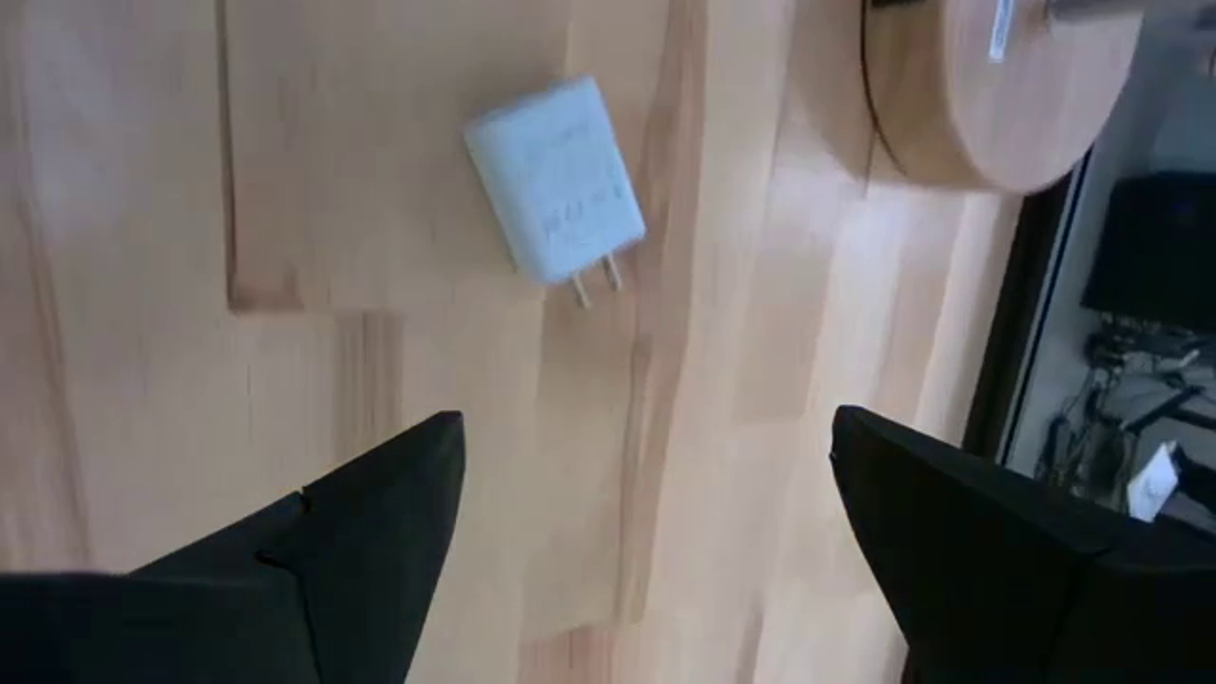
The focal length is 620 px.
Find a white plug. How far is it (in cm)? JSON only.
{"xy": [557, 179], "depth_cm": 16.5}
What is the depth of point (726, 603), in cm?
28.3
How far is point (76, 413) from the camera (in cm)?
14.4
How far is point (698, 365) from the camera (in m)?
0.24
